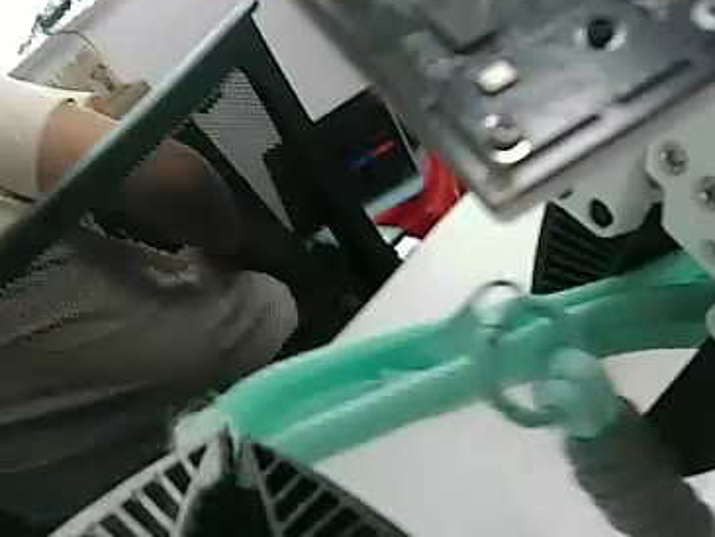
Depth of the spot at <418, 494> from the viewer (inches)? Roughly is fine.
About 16 in.

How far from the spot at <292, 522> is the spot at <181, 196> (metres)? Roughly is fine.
It's about 0.70 m.

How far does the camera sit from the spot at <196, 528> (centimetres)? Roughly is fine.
Around 11 cm.

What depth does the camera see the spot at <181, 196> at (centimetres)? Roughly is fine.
Around 79 cm.

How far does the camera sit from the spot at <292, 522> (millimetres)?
I'd estimate 109 mm.

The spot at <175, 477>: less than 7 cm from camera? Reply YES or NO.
NO.

